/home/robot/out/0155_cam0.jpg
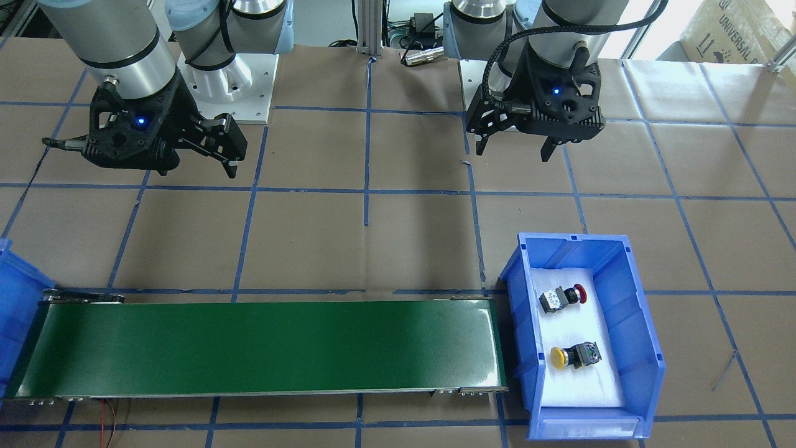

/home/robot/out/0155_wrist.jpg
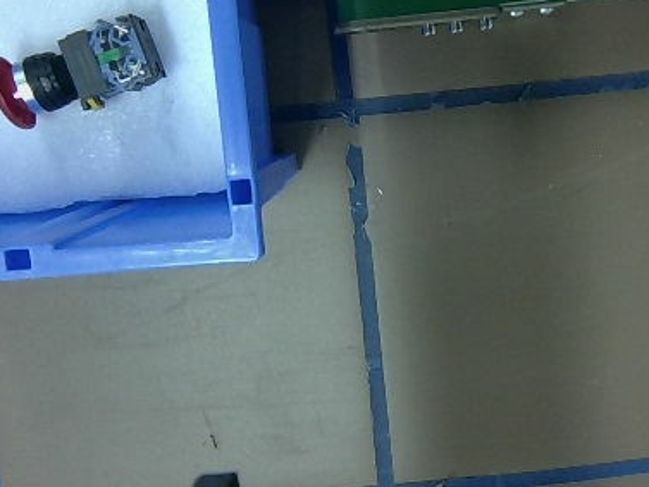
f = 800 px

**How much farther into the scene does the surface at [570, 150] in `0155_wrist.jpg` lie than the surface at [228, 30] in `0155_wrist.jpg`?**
The gap is 5.1 inches.

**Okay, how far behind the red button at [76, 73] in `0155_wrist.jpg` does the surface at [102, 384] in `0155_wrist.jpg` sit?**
3.5 inches behind.

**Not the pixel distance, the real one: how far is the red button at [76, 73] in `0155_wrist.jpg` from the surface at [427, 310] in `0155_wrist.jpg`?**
9.2 inches

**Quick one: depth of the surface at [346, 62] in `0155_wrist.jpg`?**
It's about 18.0 inches away.

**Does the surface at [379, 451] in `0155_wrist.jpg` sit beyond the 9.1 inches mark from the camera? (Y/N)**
Y

